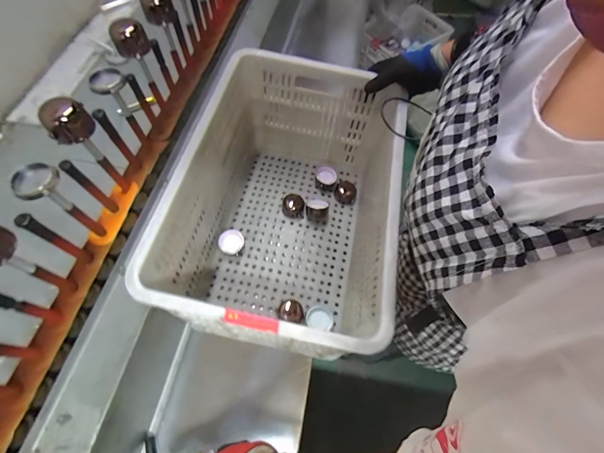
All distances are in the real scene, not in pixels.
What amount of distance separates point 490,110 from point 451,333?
357 mm

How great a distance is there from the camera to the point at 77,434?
1.401 ft

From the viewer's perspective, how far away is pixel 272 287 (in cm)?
69.4

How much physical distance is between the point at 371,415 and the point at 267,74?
2.675ft

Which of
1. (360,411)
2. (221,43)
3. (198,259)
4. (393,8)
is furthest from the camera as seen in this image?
(393,8)

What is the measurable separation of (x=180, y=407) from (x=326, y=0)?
63.47 inches

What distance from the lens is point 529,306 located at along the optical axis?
161 mm

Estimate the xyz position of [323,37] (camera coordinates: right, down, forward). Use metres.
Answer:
(0.096, -0.829, 1.329)

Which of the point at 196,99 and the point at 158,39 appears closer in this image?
the point at 158,39

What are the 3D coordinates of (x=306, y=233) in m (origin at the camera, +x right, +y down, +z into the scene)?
(0.011, 0.017, 0.754)

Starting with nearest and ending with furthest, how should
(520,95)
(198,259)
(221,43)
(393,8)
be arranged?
1. (520,95)
2. (198,259)
3. (221,43)
4. (393,8)

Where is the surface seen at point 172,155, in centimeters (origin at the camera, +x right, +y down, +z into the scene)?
(-27.4, -15.1, 64.3)

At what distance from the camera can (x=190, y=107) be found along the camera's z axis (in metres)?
0.730

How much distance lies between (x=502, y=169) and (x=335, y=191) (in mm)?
607

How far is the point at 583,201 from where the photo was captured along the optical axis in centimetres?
14.4

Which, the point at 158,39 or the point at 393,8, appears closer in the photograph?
the point at 158,39

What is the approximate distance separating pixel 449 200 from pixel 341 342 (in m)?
0.236

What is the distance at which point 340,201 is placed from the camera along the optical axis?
816 millimetres

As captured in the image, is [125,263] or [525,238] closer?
[525,238]

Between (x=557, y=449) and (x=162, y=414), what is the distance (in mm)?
646

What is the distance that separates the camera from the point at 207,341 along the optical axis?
25.66 inches

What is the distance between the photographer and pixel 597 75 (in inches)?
6.77

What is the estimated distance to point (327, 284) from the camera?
0.711 m
